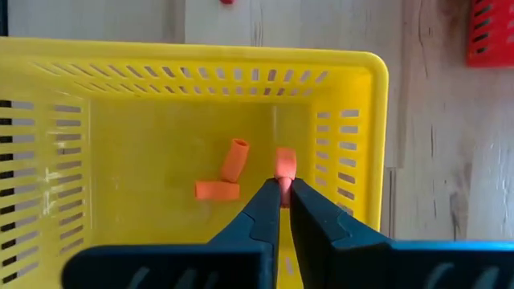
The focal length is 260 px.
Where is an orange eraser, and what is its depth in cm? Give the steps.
Position in the image: (234, 163)
Edges: (227, 181), (243, 139)
Size in pixels = sqrt((243 - 227)**2 + (181 - 139)**2) = 45 px
Real size ~ 2.5 cm
Distance = focal length * real size / size in pixels = 260 * 2.5 / 45 = 14.4 cm
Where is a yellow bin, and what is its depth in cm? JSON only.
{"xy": [125, 113], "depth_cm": 14.3}
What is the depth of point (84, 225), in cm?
14.1
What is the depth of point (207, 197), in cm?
14.1
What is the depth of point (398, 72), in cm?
15.1
